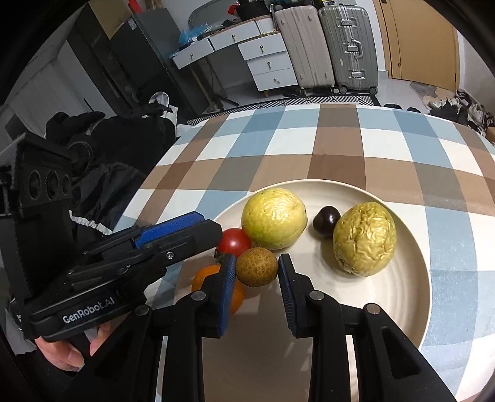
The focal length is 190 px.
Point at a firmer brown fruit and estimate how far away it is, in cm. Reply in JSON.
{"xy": [256, 267], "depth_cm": 11.1}
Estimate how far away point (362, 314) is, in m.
0.065
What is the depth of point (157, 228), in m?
0.138
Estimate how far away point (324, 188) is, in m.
0.157
